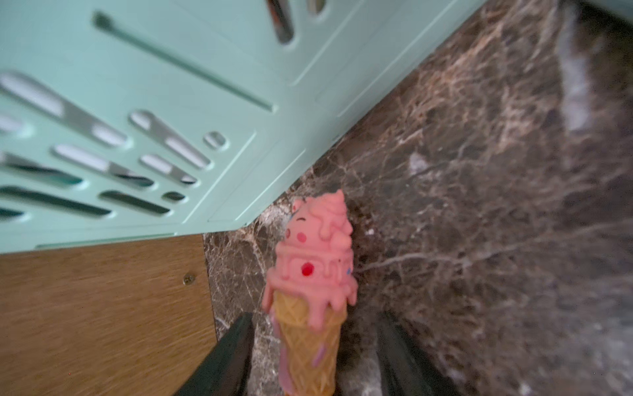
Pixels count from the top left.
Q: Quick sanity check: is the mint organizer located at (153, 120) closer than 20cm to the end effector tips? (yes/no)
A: Yes
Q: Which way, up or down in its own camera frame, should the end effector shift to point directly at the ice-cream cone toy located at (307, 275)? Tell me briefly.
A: Shift up, then it points at the ice-cream cone toy located at (307, 275).
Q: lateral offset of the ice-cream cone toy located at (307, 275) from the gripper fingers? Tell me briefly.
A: 0.3cm to the left, more or less.
